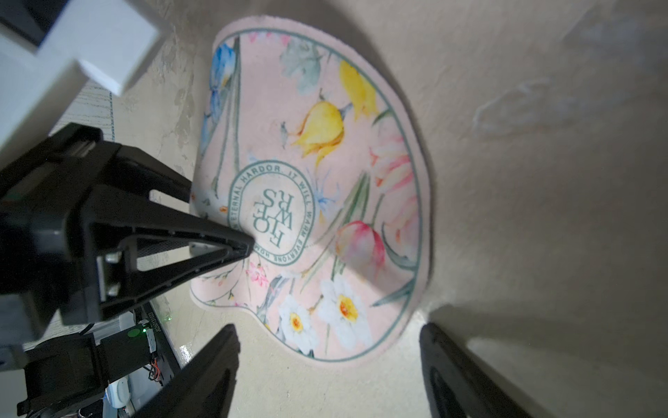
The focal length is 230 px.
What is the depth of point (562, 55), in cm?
6.4
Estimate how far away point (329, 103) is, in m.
0.104
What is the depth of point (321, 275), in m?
0.129
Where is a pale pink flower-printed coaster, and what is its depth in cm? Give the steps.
Position in the image: (311, 169)
Edges: (291, 351), (339, 40)
Span in pixels = √((339 - 291)² + (351 - 40)²) = 315 px
Real span ≈ 16.8 cm
Depth = focal length · real span / span in pixels = 230 · 16.8 / 315 = 12.3 cm
